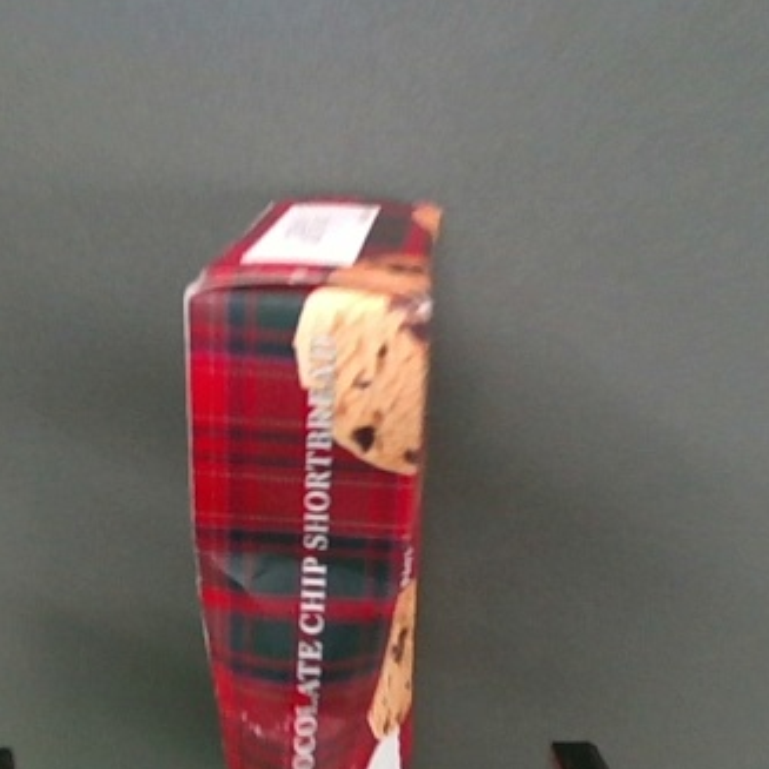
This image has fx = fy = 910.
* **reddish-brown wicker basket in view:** No.
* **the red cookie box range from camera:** 16.6 cm.
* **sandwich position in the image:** Not in view.
